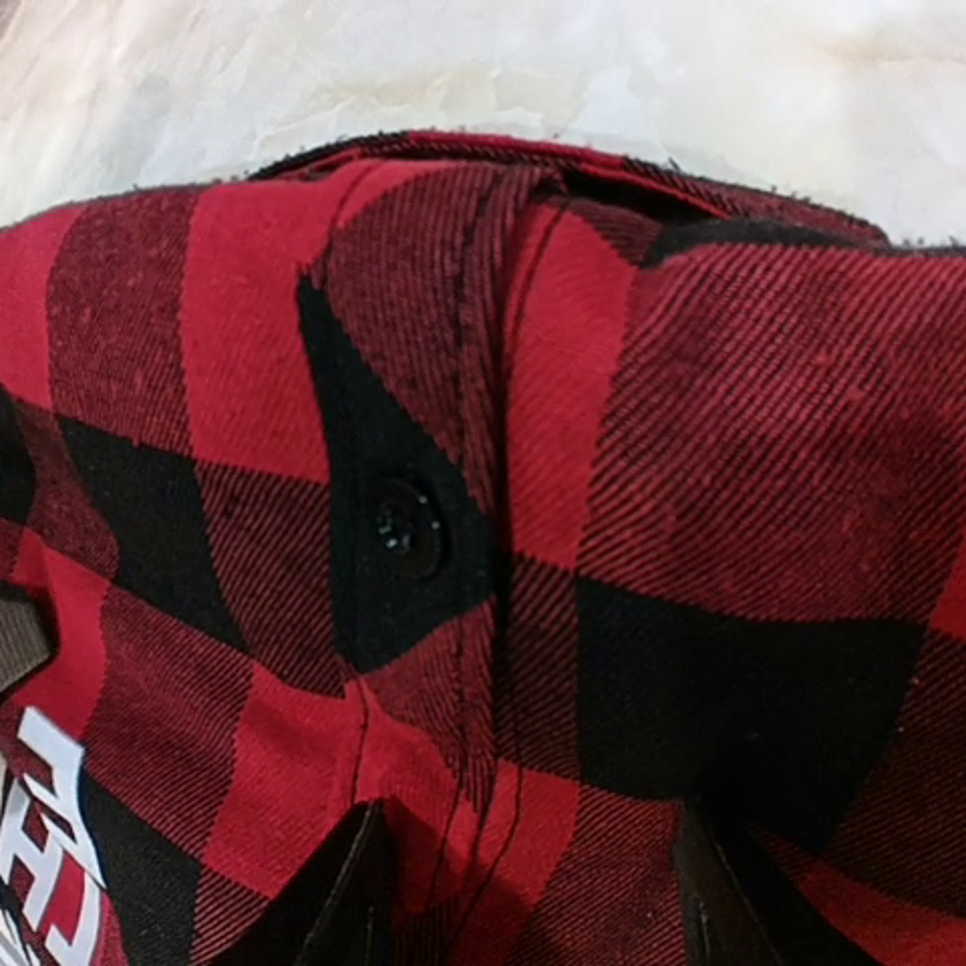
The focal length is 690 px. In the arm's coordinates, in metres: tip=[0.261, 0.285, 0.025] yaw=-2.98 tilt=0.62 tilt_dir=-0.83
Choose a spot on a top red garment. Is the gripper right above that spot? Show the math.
Top red garment: at (516, 494)
Going straight down, the gripper lands at: (534, 834)
Gap right in the image ~ 0.010 m, ignoring height (the point only appears left of the landing spot because of the viewpoint)
Gap up in the image ~ 0.049 m
Image right, in the arm's axes = (cos(yaw), sin(yaw)) = (cos(-2.98), sin(-2.98)) = (-0.987, -0.161)
Image up, in the arm's axes = (-sin(yaw), cos(yaw)) = (0.161, -0.987)
Move = gap right * image right + gap up * image up = 0.010 * (-0.987, -0.161) + 0.049 * (0.161, -0.987) = (-0.002, -0.050) m
Goal = tip + move = (0.261, 0.285) + (-0.002, -0.050) = (0.259, 0.235) m
Distance to move = sqrt((-0.002)**2 + (-0.050)**2) = 0.050 m
Lined up (within 0.02 m)? 0.050 >= 0.02, so no
